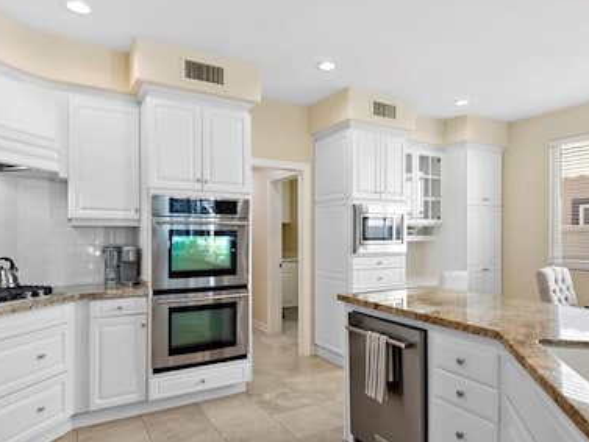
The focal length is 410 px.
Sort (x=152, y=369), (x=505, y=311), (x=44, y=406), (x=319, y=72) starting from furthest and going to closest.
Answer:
(x=319, y=72) > (x=152, y=369) > (x=44, y=406) > (x=505, y=311)

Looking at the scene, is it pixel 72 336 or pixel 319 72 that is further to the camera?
pixel 319 72

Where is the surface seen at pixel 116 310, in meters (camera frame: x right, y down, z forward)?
(-1.29, 0.65, 2.99)

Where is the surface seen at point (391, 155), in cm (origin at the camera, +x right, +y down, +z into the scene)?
(105, -70, 445)

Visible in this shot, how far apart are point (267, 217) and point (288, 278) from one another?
1866 mm

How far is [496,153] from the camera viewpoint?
537cm

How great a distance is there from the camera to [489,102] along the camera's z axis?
4612 millimetres

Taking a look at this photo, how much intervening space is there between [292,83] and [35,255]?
2659 mm

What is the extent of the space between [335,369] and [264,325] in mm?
1719

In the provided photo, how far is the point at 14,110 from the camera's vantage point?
2.82 m

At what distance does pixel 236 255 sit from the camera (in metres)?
3.43

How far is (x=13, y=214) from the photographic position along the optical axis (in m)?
3.11

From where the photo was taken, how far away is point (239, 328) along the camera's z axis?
3412 millimetres

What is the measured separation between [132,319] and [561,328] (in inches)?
106

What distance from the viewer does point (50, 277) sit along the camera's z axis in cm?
324

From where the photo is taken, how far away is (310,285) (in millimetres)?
4582

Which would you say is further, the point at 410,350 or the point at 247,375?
the point at 247,375

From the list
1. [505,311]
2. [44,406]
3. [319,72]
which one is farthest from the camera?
[319,72]

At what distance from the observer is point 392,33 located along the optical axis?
3.08m

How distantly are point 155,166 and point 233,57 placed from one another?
111cm

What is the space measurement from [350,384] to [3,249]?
264 cm

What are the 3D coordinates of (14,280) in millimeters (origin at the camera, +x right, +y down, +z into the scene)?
(-1925, 416, 2877)
